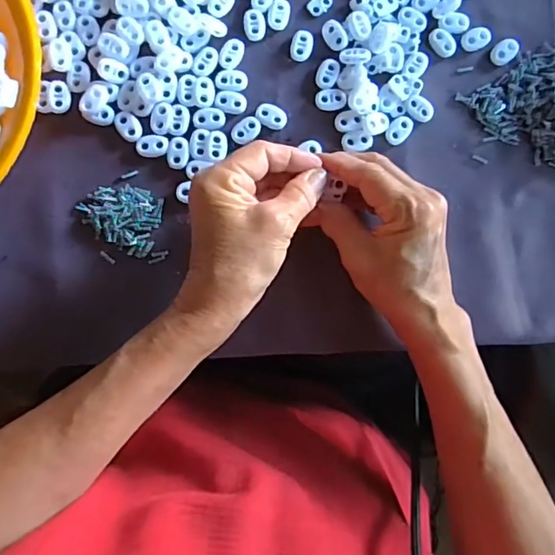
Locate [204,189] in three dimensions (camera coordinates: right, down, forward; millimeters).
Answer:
(-40, -50, 287)

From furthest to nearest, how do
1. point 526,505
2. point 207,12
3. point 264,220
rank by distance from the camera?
point 207,12, point 526,505, point 264,220

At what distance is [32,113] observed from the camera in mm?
324

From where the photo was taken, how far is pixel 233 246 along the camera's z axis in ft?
0.923

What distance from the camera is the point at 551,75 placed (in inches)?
14.28

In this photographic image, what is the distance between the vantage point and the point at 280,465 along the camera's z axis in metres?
0.342

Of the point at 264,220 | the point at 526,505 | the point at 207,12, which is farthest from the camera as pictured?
the point at 207,12

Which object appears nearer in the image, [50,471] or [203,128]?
[50,471]

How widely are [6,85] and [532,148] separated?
1.203 ft

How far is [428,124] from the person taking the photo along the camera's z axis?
0.369m

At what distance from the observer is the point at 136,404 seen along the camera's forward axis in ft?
0.977

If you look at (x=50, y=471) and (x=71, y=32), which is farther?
(x=71, y=32)

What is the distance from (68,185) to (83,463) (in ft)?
0.586

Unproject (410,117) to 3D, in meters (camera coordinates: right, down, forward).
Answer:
(0.097, -0.118, 0.366)

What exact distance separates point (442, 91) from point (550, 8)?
4.37 inches

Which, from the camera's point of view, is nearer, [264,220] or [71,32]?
[264,220]

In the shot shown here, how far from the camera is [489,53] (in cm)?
37.0

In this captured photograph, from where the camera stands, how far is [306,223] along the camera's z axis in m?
0.347

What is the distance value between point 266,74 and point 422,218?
0.527 ft

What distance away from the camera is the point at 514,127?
37.0cm

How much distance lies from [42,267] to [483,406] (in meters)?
0.300

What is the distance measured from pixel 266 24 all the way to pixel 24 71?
0.544 feet

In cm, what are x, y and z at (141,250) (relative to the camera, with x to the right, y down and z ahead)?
(-9.3, -2.1, 36.4)
